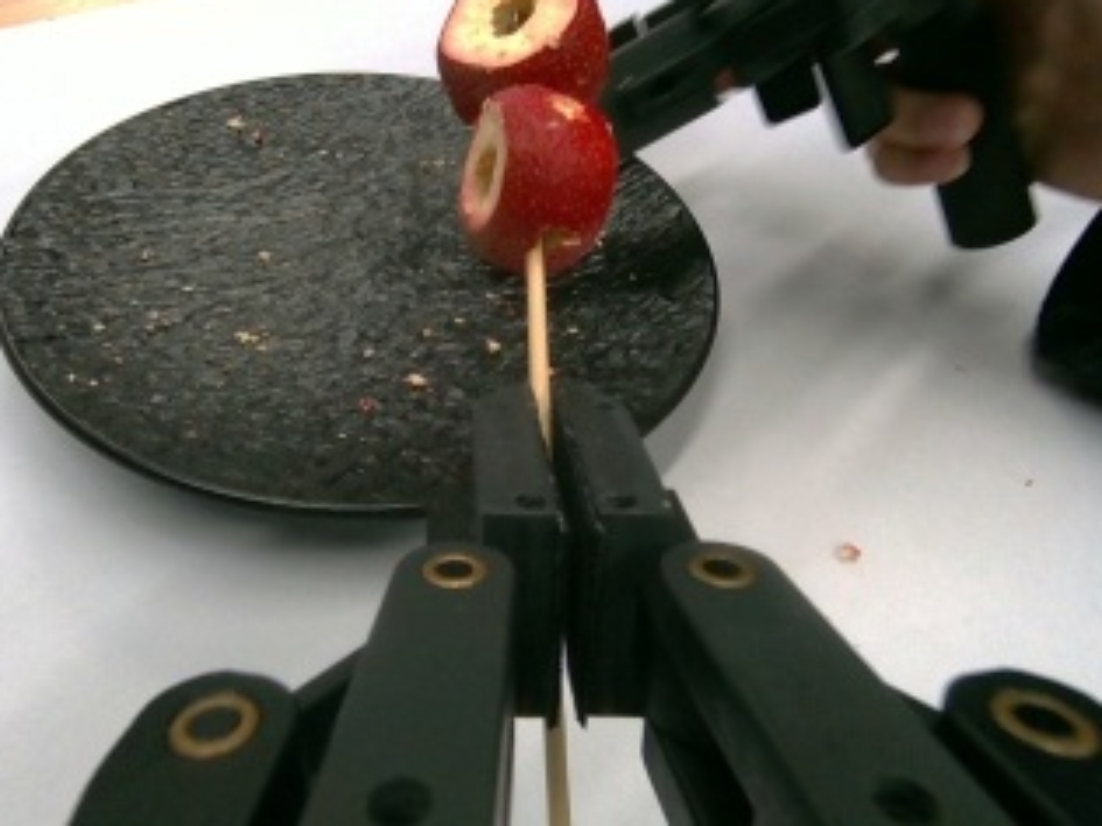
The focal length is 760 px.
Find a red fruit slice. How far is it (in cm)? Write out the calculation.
Pixel: (523, 36)
Edge pixels: (439, 54), (606, 54)
Span in the image = 606 − 439 = 167 px
Actual span ≈ 3.1 cm
Distance = focal length × actual span ÷ span in the image = 760 × 3.1 ÷ 167 = 14.1 cm
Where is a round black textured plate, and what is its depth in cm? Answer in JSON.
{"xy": [260, 327], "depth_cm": 21.5}
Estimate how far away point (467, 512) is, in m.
0.085
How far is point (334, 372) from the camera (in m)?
0.205
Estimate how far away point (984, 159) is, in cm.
21.9
